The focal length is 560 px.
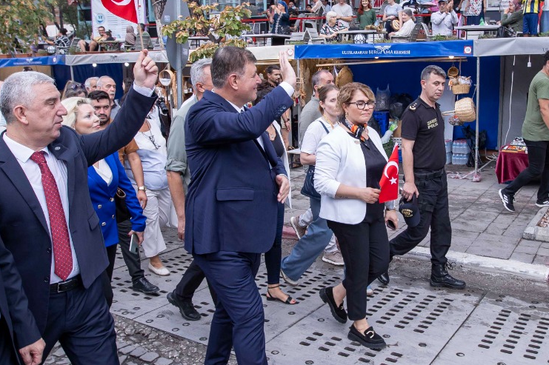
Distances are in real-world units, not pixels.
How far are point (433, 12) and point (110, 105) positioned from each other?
38.2 ft

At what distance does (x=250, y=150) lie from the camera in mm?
3229

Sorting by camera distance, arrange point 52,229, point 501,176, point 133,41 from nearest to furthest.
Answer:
point 52,229 < point 501,176 < point 133,41

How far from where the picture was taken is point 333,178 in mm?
3918

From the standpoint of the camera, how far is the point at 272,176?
336 cm

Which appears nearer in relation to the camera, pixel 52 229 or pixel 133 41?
pixel 52 229

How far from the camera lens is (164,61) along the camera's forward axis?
42.3ft

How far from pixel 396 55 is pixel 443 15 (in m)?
3.67

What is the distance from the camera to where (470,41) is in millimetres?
9095

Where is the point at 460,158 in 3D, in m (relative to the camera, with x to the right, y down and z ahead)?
(3.69, -0.48, 10.78)

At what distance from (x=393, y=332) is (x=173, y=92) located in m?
5.12

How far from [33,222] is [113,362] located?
0.77 m

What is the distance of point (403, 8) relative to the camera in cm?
1194

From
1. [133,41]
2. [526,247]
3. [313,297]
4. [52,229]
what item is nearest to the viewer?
[52,229]

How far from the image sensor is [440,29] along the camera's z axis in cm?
1265

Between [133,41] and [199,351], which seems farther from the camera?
[133,41]

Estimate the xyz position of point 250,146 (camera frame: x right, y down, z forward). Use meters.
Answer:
(-0.13, -0.21, 3.23)

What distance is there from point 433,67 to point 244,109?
7.37 ft

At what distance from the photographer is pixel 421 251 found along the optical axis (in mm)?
6204

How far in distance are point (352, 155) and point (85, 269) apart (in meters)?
1.96

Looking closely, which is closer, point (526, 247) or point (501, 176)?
point (526, 247)

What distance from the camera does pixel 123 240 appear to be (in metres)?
5.39

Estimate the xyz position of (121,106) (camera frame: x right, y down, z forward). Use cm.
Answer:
(-75, -39, 291)
